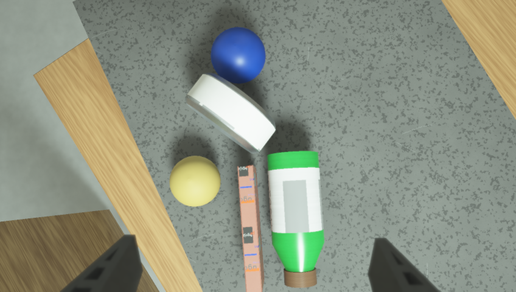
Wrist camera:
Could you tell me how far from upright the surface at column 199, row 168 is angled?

54 deg

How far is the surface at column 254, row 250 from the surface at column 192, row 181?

82 mm

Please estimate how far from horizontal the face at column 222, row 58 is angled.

38 deg

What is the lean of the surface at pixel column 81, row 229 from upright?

0 deg

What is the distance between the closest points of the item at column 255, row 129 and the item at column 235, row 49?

8 mm

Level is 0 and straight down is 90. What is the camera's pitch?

82 deg

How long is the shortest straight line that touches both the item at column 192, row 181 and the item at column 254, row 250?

20 mm

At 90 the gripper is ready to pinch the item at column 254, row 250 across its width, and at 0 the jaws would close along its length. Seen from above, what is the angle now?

85 deg

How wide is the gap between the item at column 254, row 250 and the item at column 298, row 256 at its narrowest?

11 mm

